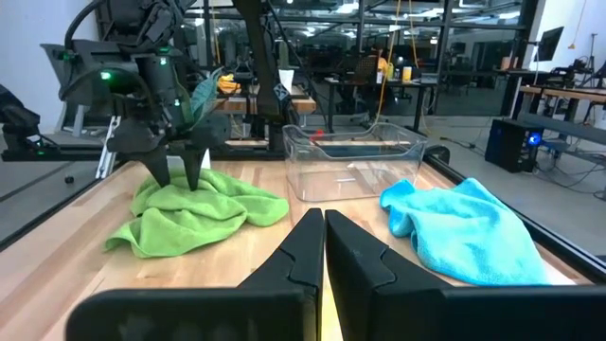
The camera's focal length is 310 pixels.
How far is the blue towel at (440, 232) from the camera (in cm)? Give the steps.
Physical size ≈ 18.5 cm
Edges: (391, 232), (526, 232)
Size in the image = 526 - 391 = 135 px
Distance = focal length × physical size / size in the image = 310 × 18.5 / 135 = 42.5 cm
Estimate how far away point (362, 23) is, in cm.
365.5
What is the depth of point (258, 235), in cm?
44.4
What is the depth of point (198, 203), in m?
0.444
